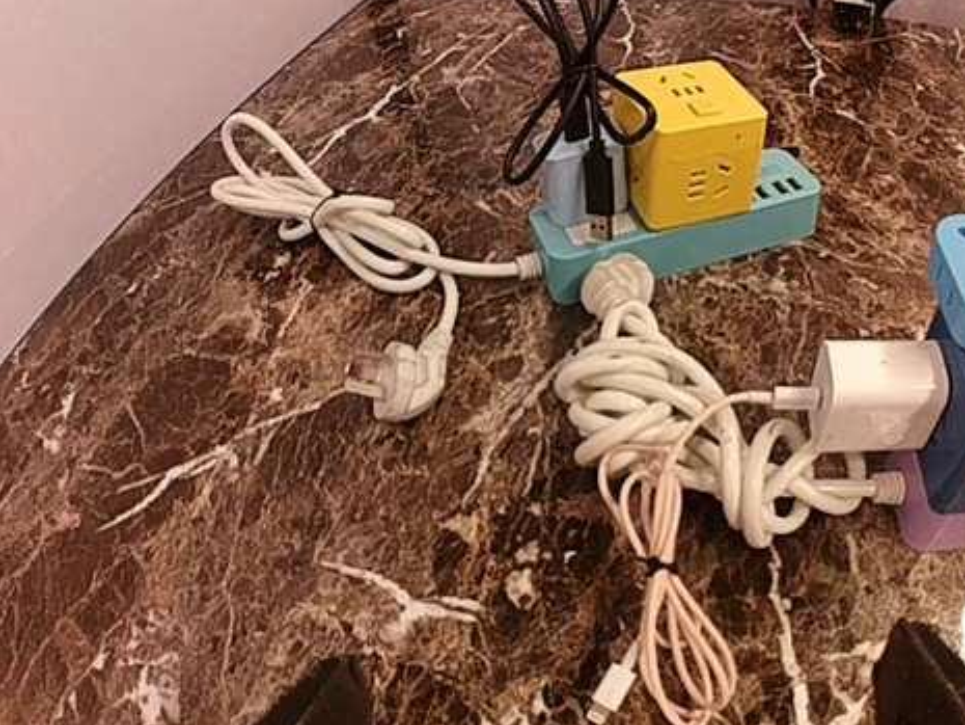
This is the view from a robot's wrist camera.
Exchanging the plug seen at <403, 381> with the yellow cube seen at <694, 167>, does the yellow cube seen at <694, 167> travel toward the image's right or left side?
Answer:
Left.
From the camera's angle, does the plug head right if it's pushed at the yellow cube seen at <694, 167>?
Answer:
Yes.
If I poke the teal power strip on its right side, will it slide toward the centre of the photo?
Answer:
Yes.
